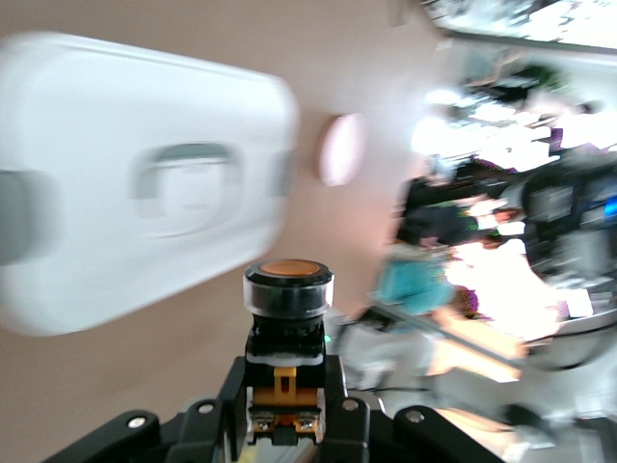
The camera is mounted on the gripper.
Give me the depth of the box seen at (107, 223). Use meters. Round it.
The distance between the lens and the box seen at (107, 223) is 0.31 meters.
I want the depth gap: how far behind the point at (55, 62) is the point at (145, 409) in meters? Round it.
The front-to-back separation from the point at (55, 62) back to the point at (145, 409) is 0.42 meters.
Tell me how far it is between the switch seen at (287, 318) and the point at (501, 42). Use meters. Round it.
Taking depth into account, the switch seen at (287, 318) and the point at (501, 42) are 1.51 meters apart.
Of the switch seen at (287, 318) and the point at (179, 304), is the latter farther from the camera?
yes
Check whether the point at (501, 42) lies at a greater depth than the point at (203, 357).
yes
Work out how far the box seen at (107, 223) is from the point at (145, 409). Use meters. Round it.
The direct distance between the box seen at (107, 223) and the point at (145, 409) works out to 0.49 meters.
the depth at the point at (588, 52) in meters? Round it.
The depth of the point at (588, 52) is 1.17 meters.
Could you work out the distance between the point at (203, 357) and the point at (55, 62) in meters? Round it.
The distance of the point at (203, 357) from the point at (55, 62) is about 0.63 meters.
